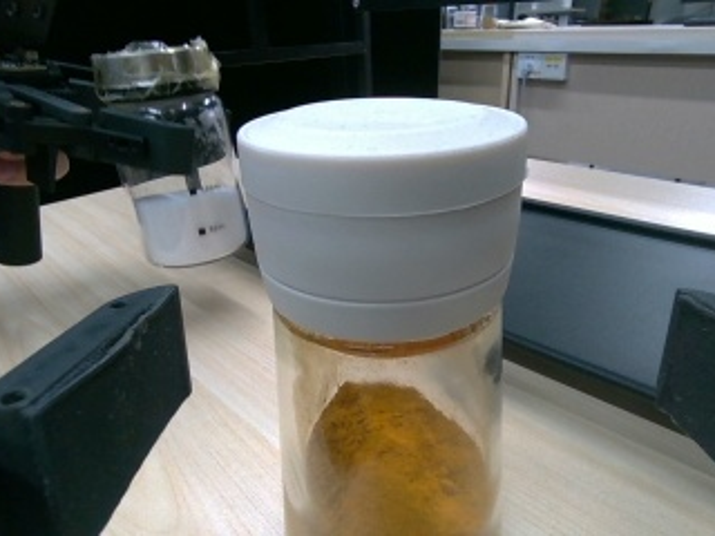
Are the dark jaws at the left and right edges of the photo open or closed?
The gripper is open, with its jaws spread wide apart.
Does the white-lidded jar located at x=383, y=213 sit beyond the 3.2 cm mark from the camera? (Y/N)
Y.
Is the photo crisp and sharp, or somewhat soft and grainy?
Somewhat soft and grainy
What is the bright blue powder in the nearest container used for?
The powder isn't blue; it's orange-yellow
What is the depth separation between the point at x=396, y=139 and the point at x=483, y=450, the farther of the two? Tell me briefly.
Looks like 3.3 cm.
